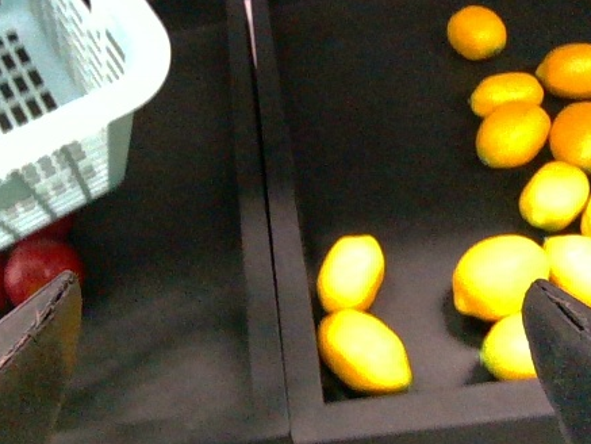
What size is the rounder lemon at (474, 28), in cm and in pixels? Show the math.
Physical size ≈ 7.7 cm
Endpoints: (464, 8), (489, 57)
Size in pixels = sqrt((489 - 464)^2 + (57 - 8)^2) = 55 px
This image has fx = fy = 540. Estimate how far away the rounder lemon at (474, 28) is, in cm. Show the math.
Depth = focal length * physical size / size in pixels = 540 * 7.7 / 55 = 75.6 cm
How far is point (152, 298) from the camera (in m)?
0.54
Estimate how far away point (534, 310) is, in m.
0.10
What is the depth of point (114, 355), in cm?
50.0
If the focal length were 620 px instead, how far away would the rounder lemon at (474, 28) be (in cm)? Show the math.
Depth = focal length * physical size / size in pixels = 620 * 7.7 / 55 = 86.8 cm
